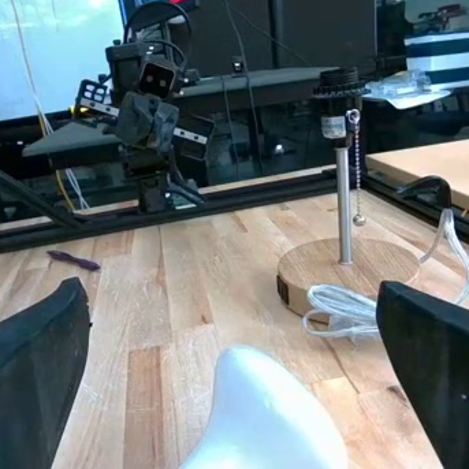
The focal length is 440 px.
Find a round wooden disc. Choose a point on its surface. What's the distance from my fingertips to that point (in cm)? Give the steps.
Where the fingertips would meet: at (239, 300), depth ≈ 10.9 cm
Round wooden disc: at (386, 263), depth ≈ 44.5 cm
Forward = object depth - fingertip depth = 44.5 - 10.9 = 33.6 cm
Right of the fingertips ≈ 18.0 cm
Down from the fingertips ≈ 2.1 cm
Total distance = √(forward² + right² + down²) = √(33.6² + 18.0² + 2.1²) = 38.2 cm
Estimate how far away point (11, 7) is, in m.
2.598
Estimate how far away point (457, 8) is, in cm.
278.2
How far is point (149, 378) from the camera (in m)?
0.384
